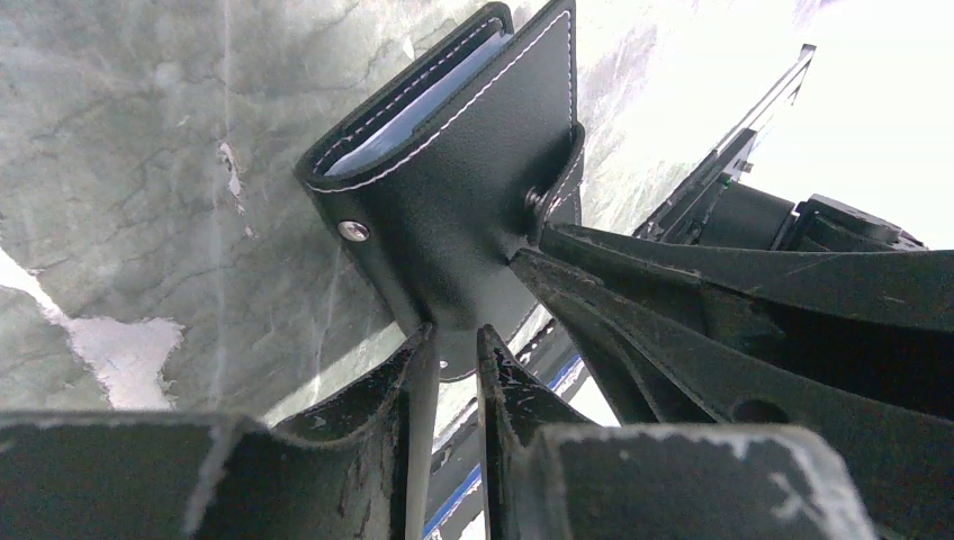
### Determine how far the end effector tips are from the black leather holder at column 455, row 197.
The gap from the gripper tips to the black leather holder at column 455, row 197 is around 4.7 centimeters.

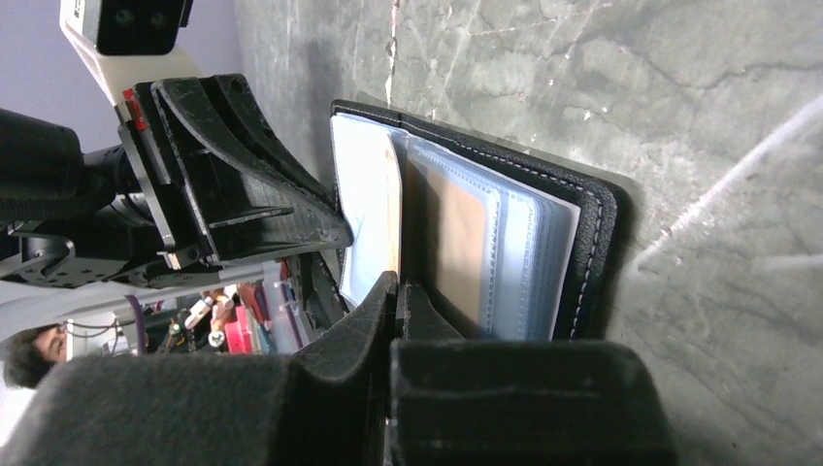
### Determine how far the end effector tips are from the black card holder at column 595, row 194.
The gap from the gripper tips to the black card holder at column 595, row 194 is around 8.1 centimeters.

